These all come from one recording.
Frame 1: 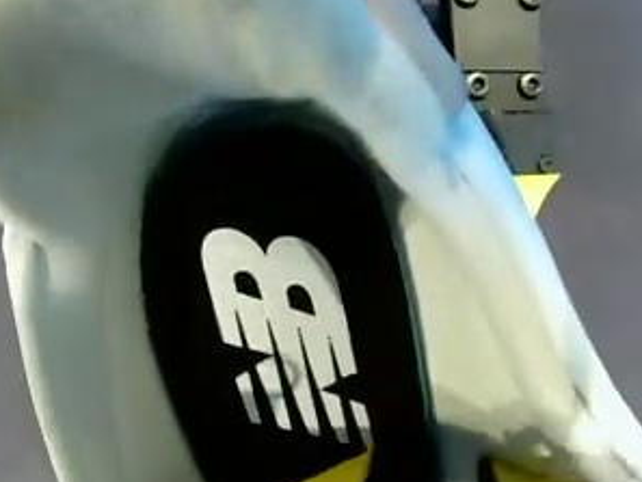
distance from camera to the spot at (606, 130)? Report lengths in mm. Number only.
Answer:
144
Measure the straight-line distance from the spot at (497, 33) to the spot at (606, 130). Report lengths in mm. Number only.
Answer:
93
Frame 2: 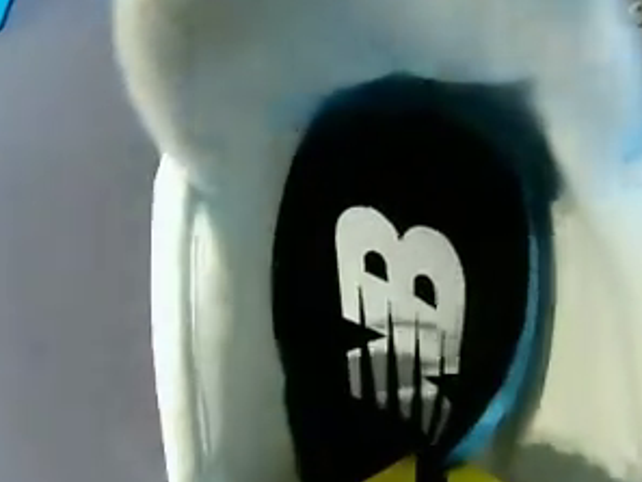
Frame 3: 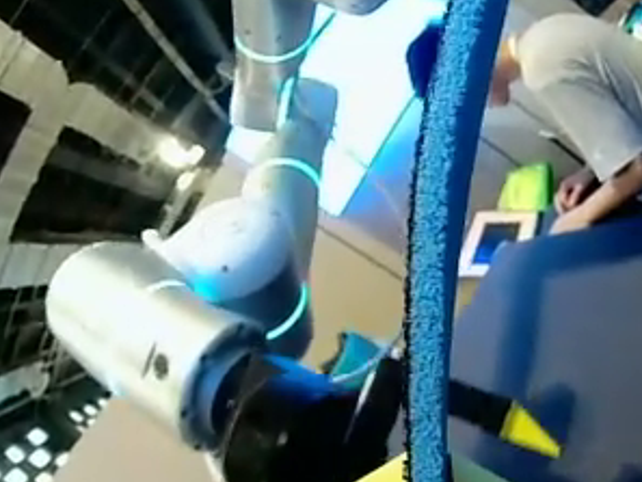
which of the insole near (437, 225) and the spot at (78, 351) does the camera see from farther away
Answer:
spot at (78, 351)
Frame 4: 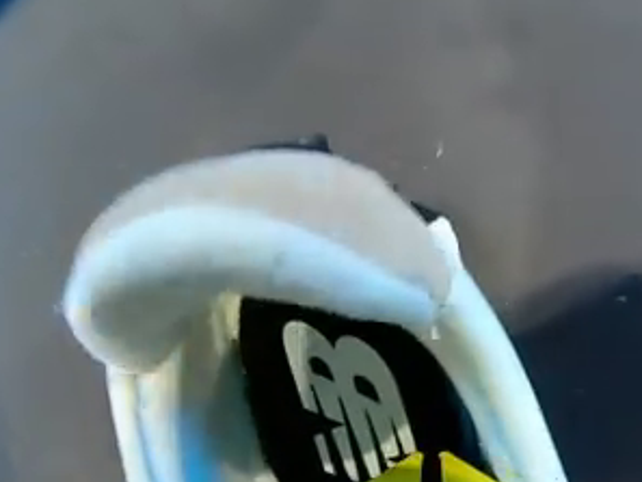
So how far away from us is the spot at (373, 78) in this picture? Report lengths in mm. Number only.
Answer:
175
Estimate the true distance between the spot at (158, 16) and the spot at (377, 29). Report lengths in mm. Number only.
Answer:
111
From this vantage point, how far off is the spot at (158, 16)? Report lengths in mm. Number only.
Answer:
201
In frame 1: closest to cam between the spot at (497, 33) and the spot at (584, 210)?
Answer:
spot at (497, 33)
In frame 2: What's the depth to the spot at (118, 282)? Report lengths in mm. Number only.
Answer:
173
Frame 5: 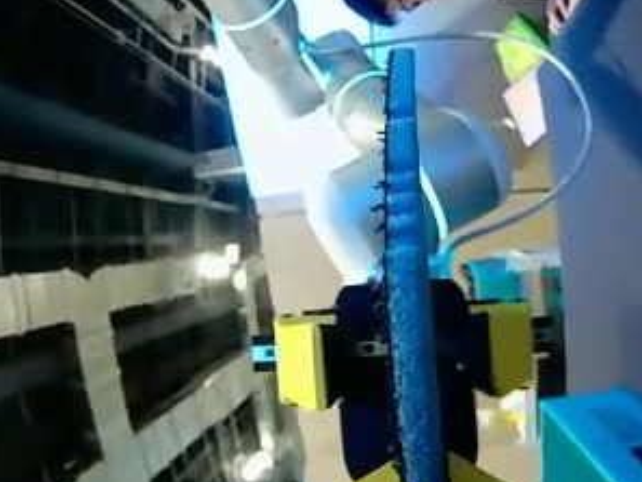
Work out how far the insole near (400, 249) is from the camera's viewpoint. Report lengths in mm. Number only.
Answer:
88
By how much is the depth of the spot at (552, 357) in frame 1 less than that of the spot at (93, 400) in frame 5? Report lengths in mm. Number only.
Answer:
4237
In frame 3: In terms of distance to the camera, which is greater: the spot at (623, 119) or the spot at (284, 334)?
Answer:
spot at (623, 119)
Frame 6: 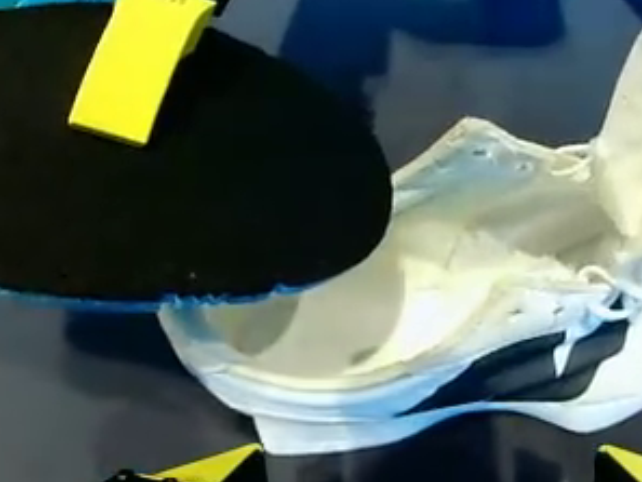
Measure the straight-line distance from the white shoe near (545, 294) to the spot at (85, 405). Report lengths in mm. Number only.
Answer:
267
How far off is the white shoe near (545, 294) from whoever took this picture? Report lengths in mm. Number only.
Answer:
118
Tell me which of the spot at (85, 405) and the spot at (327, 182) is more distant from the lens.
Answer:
spot at (85, 405)
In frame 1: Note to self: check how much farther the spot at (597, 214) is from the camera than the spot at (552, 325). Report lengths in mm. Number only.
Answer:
74
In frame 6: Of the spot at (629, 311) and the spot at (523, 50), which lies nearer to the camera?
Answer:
spot at (629, 311)
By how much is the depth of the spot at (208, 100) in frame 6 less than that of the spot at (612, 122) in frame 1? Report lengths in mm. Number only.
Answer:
28
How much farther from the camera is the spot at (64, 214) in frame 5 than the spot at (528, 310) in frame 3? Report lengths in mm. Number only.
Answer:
3670
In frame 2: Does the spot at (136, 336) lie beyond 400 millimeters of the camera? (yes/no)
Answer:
No.
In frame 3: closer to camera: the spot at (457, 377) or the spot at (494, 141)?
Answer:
spot at (457, 377)
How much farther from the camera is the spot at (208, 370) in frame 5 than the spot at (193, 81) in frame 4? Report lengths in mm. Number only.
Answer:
6030
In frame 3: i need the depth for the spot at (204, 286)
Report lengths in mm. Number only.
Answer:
380
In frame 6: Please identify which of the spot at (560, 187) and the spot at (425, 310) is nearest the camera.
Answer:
spot at (560, 187)
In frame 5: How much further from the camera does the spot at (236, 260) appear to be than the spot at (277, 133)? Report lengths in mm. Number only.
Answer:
5199
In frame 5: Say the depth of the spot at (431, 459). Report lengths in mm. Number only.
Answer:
75
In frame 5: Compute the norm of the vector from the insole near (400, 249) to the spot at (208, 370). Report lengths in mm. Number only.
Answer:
6600
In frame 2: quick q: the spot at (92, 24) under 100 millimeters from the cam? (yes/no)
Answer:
No.
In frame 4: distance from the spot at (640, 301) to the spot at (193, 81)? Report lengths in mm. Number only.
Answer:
208
